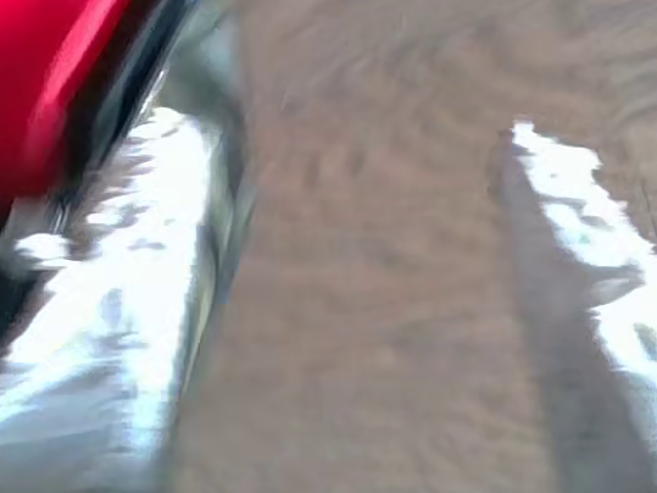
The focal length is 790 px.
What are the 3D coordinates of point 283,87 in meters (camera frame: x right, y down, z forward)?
(-0.017, -0.056, 0.276)

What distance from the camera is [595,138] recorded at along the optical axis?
11.28 inches

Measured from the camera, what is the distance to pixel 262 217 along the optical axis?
31.1cm

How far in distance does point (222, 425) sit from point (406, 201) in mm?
151

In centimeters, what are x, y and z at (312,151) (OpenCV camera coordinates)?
(-0.7, -3.5, 29.1)

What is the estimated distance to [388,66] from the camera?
271 millimetres

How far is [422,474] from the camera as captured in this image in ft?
1.299

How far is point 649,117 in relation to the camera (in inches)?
11.08

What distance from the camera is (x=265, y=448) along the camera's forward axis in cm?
38.8

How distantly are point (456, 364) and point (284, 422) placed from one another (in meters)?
0.087

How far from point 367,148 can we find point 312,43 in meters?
0.046

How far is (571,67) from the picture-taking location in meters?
0.270

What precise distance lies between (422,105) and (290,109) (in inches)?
1.85

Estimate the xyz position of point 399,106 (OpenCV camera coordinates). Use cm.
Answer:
(2.4, -5.0, 28.0)

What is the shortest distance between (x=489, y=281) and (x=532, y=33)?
106 mm

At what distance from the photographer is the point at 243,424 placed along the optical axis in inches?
14.86

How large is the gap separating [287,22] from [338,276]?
11.0 centimetres

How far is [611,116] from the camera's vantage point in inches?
11.07
